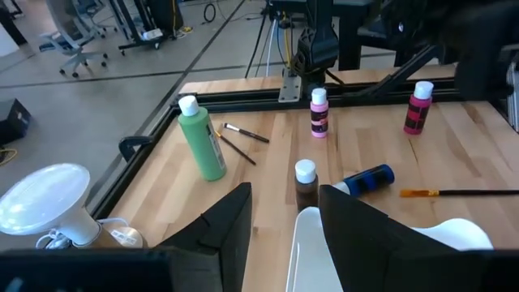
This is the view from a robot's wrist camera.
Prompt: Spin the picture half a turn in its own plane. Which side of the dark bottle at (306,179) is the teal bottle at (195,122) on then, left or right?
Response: right

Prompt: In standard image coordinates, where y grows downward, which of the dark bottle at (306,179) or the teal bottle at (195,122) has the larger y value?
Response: the dark bottle

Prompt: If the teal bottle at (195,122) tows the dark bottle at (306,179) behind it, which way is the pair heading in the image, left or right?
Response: left

